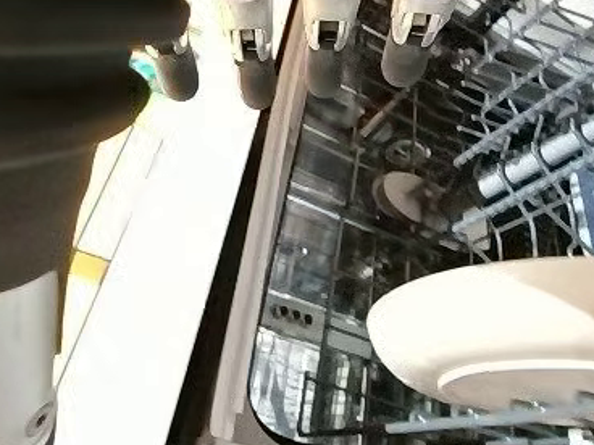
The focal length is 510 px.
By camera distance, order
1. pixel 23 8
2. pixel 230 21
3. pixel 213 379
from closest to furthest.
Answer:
pixel 23 8
pixel 230 21
pixel 213 379

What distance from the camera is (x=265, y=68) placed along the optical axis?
0.559 ft

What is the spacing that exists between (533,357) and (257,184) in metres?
0.172

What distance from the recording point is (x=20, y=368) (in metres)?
0.067

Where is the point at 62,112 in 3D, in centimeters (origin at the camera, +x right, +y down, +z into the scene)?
(-2.6, -1.2, 5.4)

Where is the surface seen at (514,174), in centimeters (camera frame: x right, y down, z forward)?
(17.8, -3.9, 44.0)

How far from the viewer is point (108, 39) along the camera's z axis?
0.183 ft

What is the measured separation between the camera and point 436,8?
0.467 feet

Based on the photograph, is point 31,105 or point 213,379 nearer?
point 31,105

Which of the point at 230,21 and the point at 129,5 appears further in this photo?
the point at 230,21

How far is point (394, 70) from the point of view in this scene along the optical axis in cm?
17.8

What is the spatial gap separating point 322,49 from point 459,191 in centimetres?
33.6

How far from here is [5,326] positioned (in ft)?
0.204

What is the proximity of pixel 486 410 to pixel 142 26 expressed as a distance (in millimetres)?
260

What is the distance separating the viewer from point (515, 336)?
19.9 cm

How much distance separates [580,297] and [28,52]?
18.5 cm

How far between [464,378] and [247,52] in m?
0.166

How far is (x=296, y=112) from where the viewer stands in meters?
0.360

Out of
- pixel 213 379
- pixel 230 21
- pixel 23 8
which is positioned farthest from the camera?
pixel 213 379

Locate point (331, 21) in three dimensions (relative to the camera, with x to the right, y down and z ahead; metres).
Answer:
(0.010, -0.060, 0.155)

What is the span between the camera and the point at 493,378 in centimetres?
22.4

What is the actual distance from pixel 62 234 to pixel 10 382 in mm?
23
